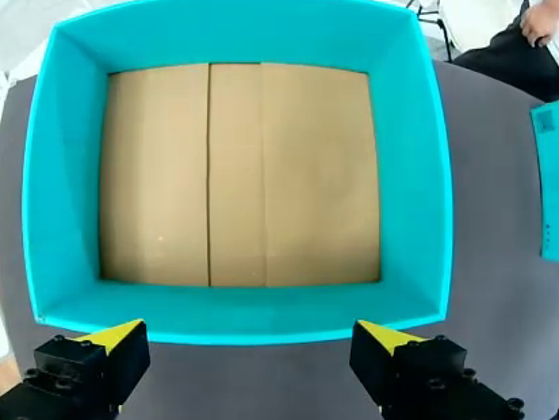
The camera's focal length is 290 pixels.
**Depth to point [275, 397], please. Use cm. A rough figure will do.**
33 cm

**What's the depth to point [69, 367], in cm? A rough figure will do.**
5 cm

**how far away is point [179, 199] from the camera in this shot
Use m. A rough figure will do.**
0.32 m

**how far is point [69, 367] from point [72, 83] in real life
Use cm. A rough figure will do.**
31 cm

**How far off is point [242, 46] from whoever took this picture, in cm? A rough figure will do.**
30 cm

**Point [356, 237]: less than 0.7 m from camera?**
yep

